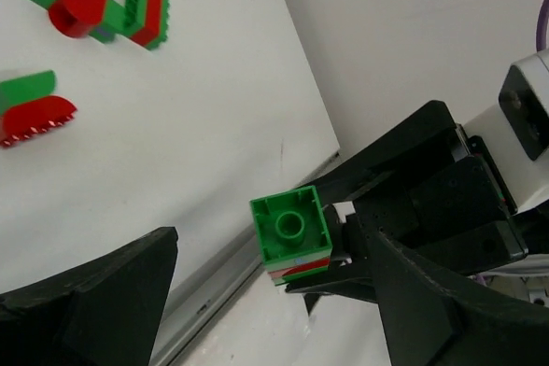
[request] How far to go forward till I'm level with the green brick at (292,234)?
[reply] approximately 1.3 cm
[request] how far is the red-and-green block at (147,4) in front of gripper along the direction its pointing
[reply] approximately 34.6 cm
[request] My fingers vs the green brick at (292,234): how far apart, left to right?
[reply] right 0.9 cm
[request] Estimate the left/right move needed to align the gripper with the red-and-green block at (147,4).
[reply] left 15.3 cm
